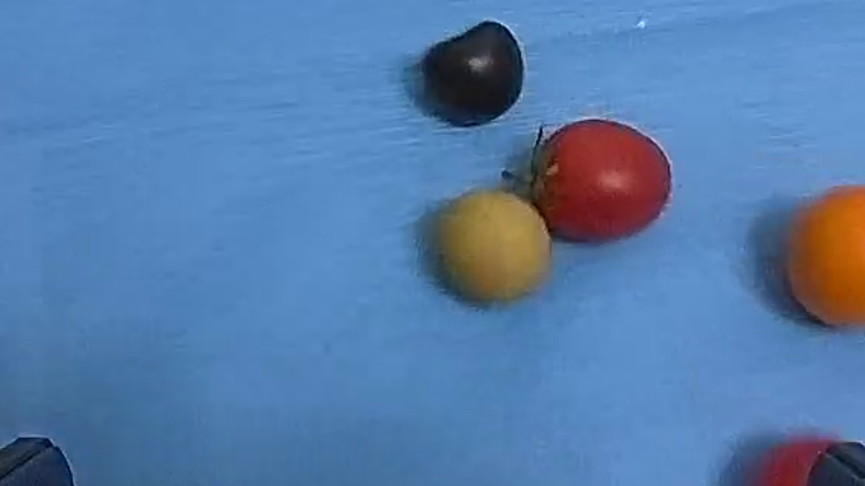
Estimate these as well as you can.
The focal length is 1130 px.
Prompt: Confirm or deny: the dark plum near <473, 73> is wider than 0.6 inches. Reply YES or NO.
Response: YES.

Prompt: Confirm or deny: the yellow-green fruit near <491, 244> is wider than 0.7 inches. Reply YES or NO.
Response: YES.

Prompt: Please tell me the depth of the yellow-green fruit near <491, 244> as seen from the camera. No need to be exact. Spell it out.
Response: Ten inches.

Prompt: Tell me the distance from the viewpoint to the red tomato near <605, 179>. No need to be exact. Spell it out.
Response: Eleven inches.

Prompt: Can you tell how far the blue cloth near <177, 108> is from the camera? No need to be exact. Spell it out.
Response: Twelve inches.

